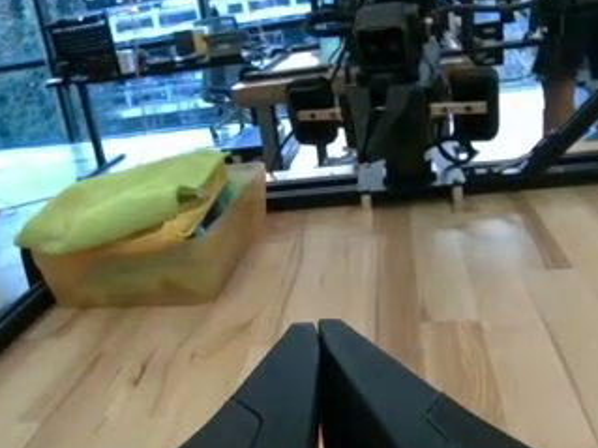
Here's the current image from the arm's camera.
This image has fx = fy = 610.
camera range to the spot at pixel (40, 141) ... 4.6 meters
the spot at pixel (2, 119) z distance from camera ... 4.5 meters
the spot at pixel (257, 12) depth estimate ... 4.0 meters
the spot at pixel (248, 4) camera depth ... 4.0 meters
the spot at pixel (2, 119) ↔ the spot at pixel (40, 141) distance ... 0.3 meters
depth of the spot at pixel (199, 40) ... 4.0 meters
